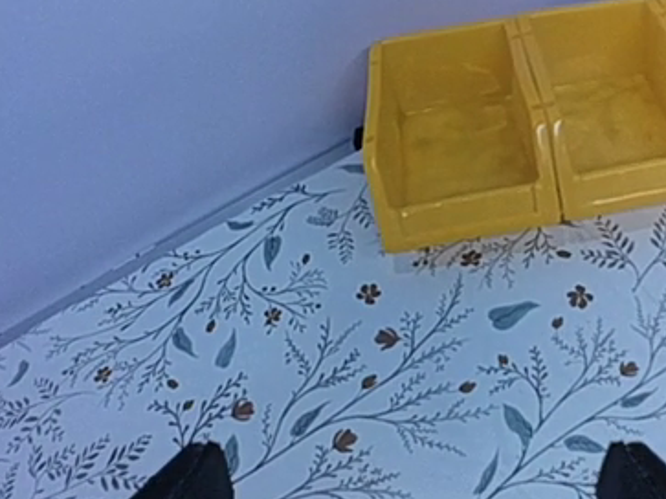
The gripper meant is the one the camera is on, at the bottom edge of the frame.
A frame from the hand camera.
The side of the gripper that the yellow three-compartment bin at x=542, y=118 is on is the right.
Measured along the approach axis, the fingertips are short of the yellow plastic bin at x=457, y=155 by 39.0 cm.
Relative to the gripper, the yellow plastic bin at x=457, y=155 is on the right.
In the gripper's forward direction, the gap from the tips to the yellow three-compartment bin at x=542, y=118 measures 30.9 cm.
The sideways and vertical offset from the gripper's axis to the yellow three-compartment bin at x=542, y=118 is 8.2 cm to the right and 5.9 cm down.
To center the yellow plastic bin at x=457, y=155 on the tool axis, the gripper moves 3.4 cm to the right and 12.4 cm down.
